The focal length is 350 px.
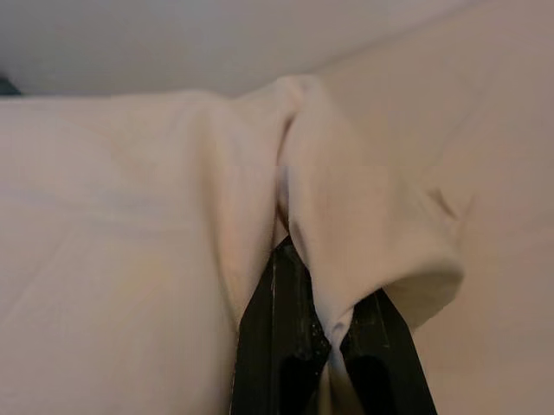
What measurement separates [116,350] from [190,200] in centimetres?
5.2

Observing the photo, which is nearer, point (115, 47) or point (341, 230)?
point (341, 230)

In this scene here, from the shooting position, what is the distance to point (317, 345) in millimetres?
66

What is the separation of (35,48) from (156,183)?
960 mm

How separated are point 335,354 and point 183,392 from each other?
0.032m

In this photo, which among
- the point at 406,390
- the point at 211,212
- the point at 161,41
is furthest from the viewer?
the point at 161,41

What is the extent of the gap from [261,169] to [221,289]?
39 millimetres

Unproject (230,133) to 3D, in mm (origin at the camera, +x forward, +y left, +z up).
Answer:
(115, 15, 23)

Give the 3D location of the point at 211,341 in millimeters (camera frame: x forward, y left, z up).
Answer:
(75, 14, -30)

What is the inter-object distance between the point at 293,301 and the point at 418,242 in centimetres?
2.9

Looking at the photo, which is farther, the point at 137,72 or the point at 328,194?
the point at 137,72

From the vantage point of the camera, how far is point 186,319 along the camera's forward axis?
79mm

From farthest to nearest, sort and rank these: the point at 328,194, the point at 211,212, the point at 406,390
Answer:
the point at 211,212
the point at 328,194
the point at 406,390

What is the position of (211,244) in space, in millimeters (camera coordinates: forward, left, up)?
(99, 18, -11)

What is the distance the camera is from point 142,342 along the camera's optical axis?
0.076m

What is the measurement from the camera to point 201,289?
0.284 feet

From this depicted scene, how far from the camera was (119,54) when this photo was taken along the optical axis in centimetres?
84.7

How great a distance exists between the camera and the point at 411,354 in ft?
0.212

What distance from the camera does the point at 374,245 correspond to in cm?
7.5

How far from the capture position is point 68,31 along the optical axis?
2.672ft

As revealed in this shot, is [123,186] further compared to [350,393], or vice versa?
[123,186]

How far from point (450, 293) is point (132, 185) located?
10.8 centimetres

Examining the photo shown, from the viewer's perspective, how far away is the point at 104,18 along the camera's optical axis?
31.53 inches
